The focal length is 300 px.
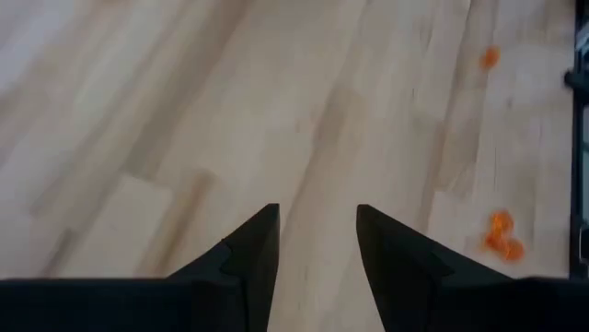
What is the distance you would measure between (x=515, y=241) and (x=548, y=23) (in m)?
0.357

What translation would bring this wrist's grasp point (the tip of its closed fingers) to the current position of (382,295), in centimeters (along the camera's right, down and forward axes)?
(1.4, 1.7, -2.5)

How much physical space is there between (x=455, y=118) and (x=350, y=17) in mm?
168

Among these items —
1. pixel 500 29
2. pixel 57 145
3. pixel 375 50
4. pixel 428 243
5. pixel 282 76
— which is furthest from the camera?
pixel 500 29

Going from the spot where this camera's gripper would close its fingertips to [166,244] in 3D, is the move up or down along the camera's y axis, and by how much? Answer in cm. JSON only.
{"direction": "down", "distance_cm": 3.8}

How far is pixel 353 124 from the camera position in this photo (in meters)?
0.301

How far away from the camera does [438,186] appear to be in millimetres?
314

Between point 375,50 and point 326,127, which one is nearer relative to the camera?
point 326,127

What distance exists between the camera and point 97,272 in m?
0.206

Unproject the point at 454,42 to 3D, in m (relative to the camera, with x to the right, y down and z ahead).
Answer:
(0.201, -0.160, 0.377)

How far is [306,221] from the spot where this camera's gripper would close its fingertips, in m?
0.153

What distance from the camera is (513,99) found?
0.385 meters

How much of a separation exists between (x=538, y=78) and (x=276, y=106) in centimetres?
38.8

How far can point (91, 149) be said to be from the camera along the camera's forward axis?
8.80 inches

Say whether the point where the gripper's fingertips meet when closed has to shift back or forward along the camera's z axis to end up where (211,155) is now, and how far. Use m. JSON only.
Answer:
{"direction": "forward", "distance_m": 0.141}

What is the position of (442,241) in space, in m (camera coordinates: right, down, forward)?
(0.147, 0.073, 0.298)

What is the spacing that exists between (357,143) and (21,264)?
0.277m

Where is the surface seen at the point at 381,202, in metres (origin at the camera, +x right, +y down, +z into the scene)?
(0.082, 0.033, 0.288)

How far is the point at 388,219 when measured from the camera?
0.093m

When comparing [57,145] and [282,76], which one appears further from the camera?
[282,76]

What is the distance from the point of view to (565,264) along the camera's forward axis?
1.119 feet

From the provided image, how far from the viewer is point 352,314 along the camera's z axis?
25.3 centimetres

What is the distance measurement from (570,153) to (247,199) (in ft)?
1.423

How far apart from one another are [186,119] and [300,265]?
0.156 metres

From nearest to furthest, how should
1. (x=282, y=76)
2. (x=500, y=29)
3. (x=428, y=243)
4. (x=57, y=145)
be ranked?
(x=428, y=243), (x=57, y=145), (x=282, y=76), (x=500, y=29)

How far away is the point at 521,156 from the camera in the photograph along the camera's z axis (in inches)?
14.33

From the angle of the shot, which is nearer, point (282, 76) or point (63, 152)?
point (63, 152)
